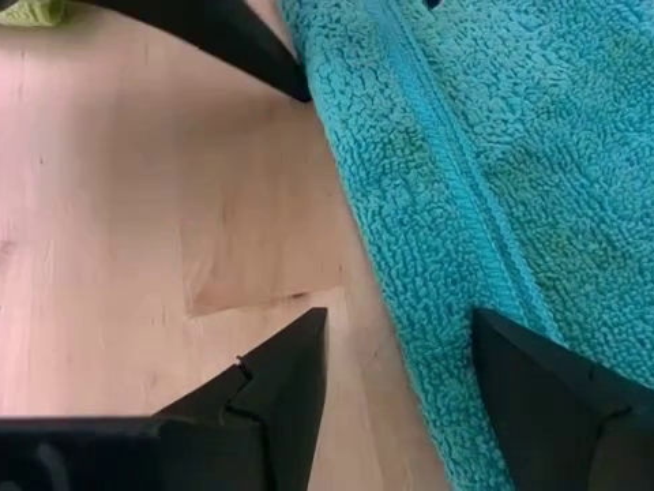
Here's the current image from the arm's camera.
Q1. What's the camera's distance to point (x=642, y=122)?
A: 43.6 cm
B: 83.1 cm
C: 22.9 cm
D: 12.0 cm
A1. D

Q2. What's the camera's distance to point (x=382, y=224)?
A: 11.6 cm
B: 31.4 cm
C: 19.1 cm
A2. A

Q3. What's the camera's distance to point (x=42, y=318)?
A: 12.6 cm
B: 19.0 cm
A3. A

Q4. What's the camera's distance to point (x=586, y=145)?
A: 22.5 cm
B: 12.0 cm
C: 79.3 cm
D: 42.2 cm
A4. B

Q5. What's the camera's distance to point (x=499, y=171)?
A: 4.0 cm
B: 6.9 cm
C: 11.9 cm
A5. C

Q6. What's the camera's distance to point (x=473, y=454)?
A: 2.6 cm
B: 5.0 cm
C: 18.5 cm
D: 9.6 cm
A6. D

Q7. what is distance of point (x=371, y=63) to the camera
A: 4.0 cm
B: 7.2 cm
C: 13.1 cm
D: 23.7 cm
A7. C

